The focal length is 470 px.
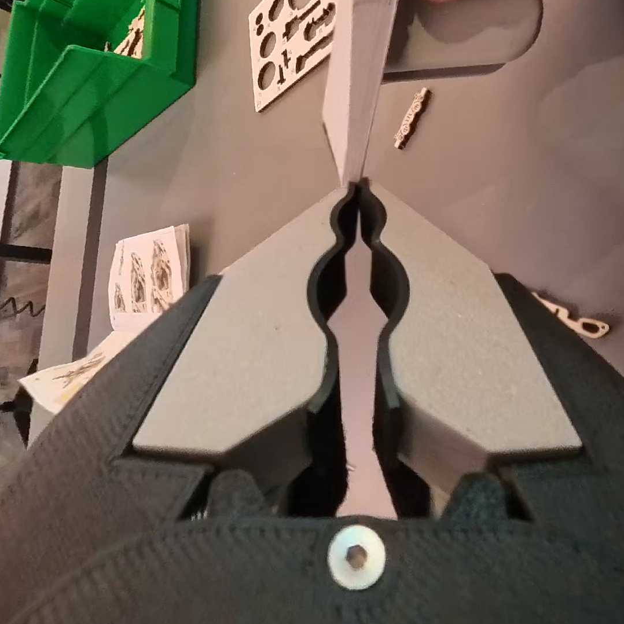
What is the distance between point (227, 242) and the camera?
350 millimetres

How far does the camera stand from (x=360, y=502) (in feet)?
0.803

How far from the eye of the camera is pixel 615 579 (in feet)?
0.164

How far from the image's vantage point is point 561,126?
0.167 m

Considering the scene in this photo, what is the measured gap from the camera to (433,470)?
74mm

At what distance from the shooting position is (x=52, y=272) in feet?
2.257

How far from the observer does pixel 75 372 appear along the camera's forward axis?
1.479 feet

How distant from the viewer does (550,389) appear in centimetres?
7.1

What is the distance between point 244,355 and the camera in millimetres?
81

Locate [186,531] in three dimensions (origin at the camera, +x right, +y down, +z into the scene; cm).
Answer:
(-1.3, 2.3, 5.8)
